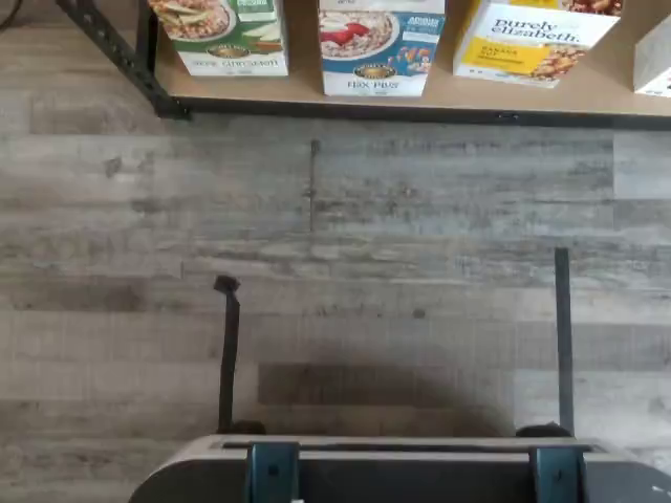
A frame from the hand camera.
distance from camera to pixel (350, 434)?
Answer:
Approximately 34.2 in
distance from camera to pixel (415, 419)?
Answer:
Approximately 34.2 in
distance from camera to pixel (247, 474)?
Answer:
Approximately 20.3 in
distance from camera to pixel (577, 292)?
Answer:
Approximately 34.5 in
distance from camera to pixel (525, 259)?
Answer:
Approximately 34.6 in
